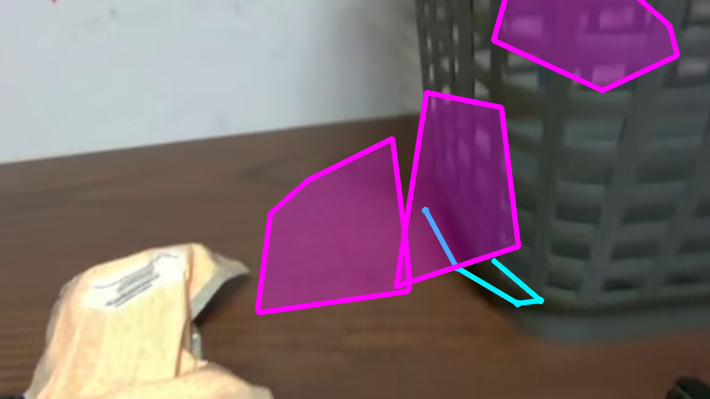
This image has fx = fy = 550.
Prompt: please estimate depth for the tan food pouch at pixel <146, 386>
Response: It's roughly 26.2cm from the lens.

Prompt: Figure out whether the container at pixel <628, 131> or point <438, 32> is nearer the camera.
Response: Going with the container at pixel <628, 131>.

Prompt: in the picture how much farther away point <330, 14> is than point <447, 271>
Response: The gap is 17.2cm.

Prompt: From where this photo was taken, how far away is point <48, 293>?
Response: It's about 38.2cm away.

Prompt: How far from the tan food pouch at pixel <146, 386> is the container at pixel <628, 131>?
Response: roughly 24.8cm

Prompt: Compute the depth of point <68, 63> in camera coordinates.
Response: Looks like 54.4cm.

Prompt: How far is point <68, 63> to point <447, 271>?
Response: Around 43.4cm.

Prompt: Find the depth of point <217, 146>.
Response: I'd say 58.8cm.

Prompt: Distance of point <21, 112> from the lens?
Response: The depth is 56.0cm.

